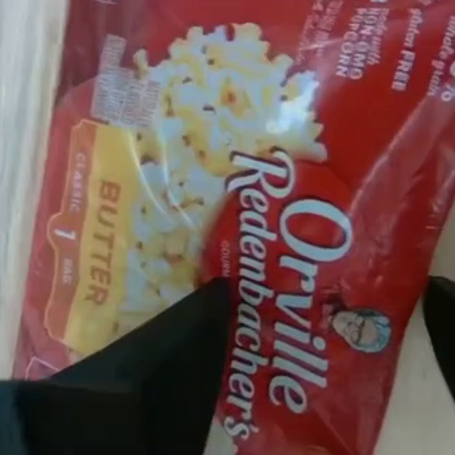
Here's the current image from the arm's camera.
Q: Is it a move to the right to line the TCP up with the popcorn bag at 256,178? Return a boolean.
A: false
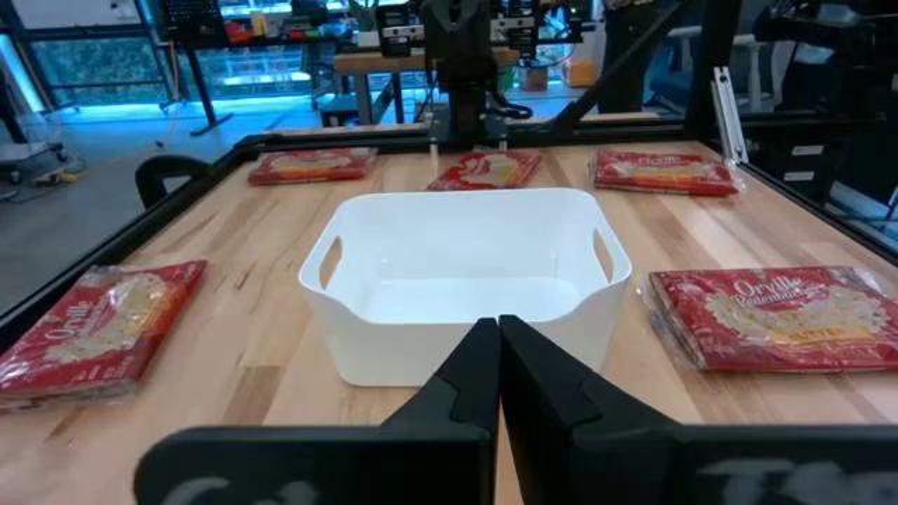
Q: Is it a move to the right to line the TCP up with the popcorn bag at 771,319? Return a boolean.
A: true
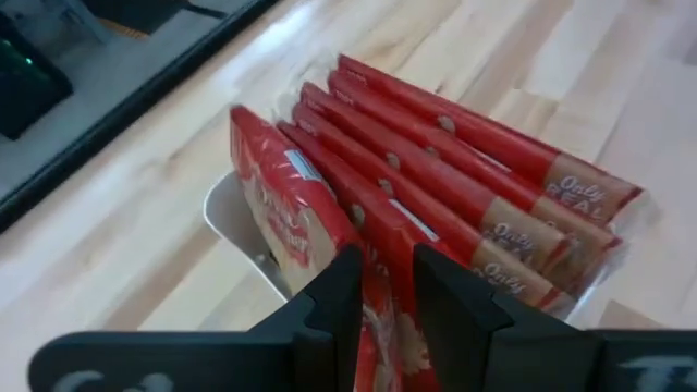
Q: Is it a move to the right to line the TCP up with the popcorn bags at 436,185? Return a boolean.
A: true
